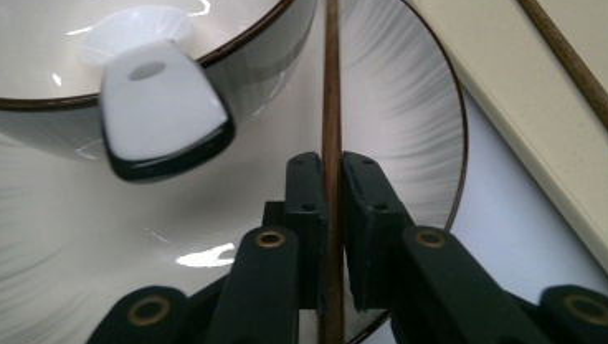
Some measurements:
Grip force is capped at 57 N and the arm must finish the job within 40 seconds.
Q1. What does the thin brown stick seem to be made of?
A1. Probably wood

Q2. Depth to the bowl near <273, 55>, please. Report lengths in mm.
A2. 88mm.

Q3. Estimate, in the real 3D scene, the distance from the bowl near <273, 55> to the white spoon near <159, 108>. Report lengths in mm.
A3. 45mm.

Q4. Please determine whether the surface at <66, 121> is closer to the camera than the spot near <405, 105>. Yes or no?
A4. Yes.

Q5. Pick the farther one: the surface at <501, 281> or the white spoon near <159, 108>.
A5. The surface at <501, 281>.

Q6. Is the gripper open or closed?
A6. The gripper is closed on a thin brown stick.

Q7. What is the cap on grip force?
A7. 57 N

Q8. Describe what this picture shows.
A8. A black gripper holds a thin brown stick over a white dish with a brown rim, next to a similar bowl with a white spoon in it and a cream-coloured tray holding another brown stick.

